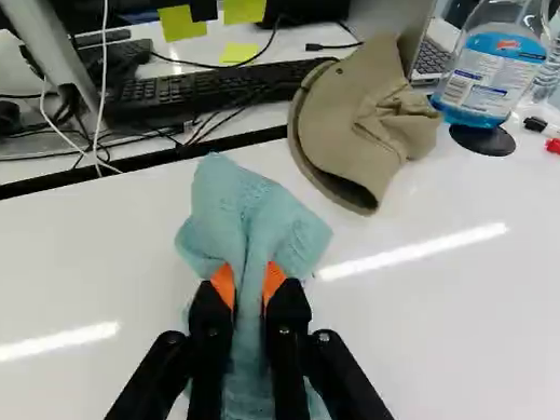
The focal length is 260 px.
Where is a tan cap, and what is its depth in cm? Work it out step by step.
Position in the image: (350, 122)
Edge pixels: (297, 165), (425, 96)
Span in the image = sqrt((425 - 297)**2 + (165 - 96)**2) = 145 px
Physical span ~ 21.4 cm
Distance = focal length * physical span / span in the image = 260 * 21.4 / 145 = 38.4 cm
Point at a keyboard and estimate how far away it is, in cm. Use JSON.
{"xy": [204, 89], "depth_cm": 42.9}
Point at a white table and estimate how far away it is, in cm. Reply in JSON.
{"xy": [54, 272], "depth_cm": 28.4}
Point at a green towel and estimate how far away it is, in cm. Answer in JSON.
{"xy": [241, 213], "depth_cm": 16.0}
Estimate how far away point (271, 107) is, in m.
0.45
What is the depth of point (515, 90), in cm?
33.2
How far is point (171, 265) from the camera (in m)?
0.28
